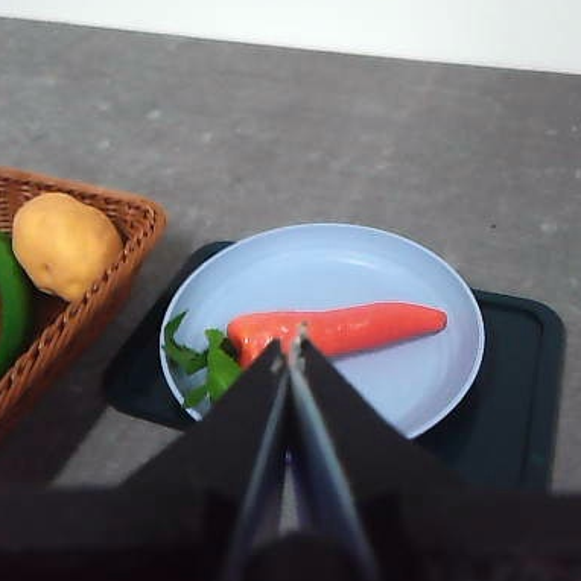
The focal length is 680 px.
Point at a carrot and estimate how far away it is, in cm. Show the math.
Location: (353, 329)
Edge pixels: (231, 342), (445, 314)
Span in pixels = √((445 - 231)² + (342 - 314)²) = 216 px
Physical span ≈ 13.7 cm
Distance from the camera = focal length · physical span / span in pixels = 680 · 13.7 / 216 = 43.1 cm
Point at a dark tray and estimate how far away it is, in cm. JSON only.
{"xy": [495, 438], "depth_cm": 38.0}
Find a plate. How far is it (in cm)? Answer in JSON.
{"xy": [301, 265], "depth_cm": 48.4}
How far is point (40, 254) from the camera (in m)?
0.438
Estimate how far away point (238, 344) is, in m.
0.394
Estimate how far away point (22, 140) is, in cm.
68.9
